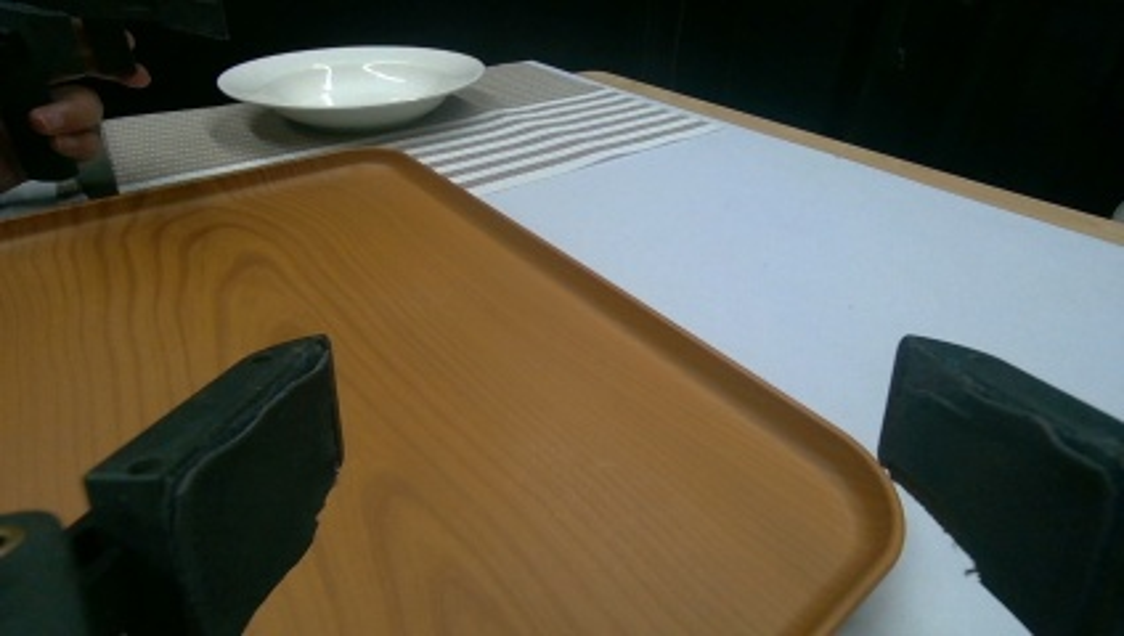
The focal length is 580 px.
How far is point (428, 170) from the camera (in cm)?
36.1
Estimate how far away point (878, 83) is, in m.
1.110
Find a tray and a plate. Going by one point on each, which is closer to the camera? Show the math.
Tray: at (592, 488), depth ≈ 17.9 cm
Plate: at (356, 86), depth ≈ 51.9 cm
Depths: 17.9 < 51.9
Closer to the camera: tray
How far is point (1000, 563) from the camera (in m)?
0.066
